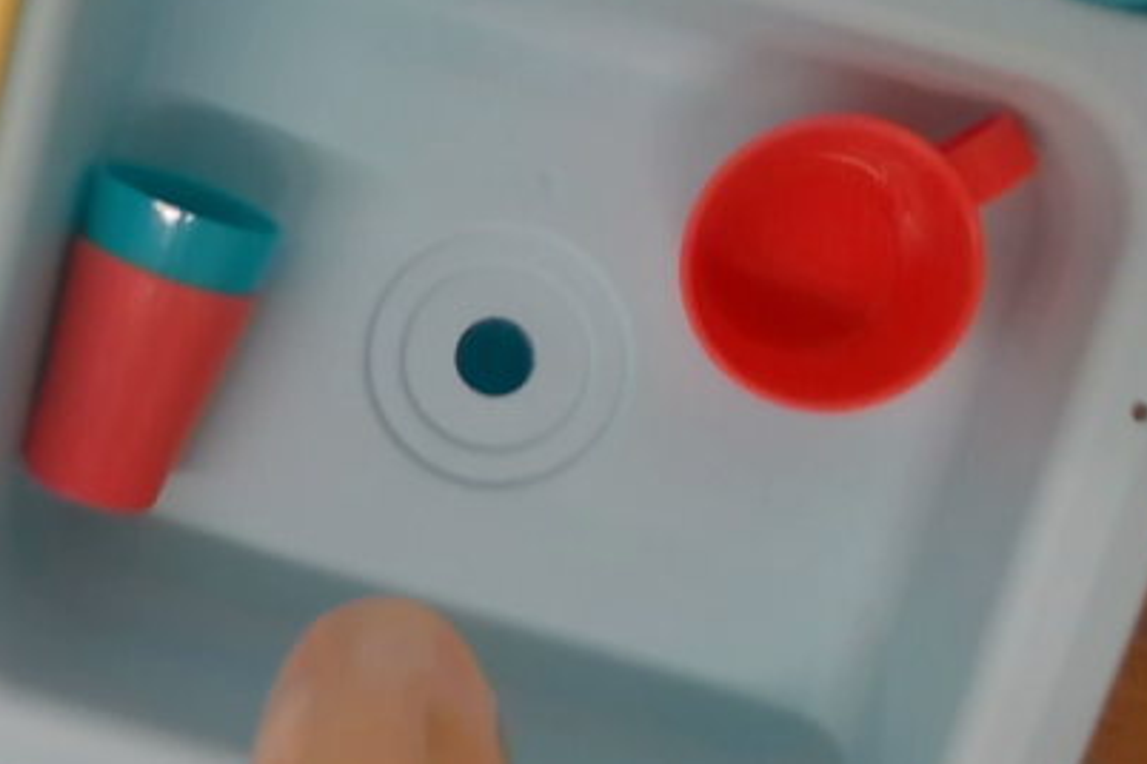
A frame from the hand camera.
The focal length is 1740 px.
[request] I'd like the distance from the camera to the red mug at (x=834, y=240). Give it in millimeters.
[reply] 380
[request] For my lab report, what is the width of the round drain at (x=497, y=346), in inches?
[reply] 2.3
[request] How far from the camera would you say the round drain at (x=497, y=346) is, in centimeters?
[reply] 39.5
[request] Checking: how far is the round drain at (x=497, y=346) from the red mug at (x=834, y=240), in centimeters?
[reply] 7.7
